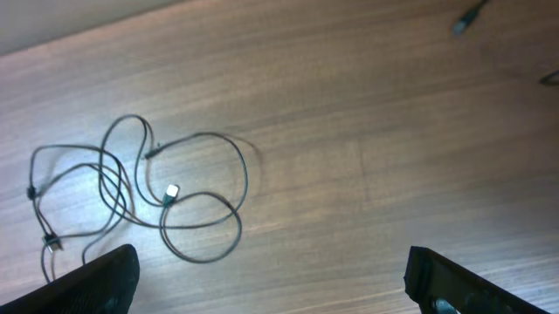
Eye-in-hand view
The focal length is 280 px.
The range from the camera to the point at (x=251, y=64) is 43.7cm.
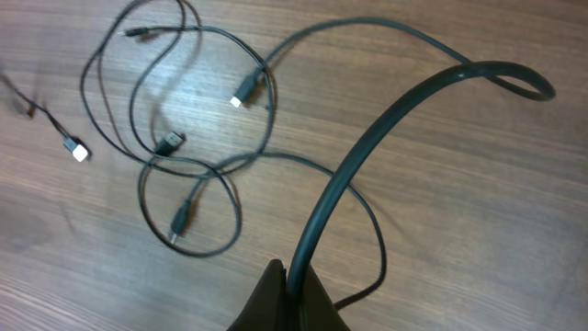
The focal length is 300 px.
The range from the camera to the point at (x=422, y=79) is 25.2cm.
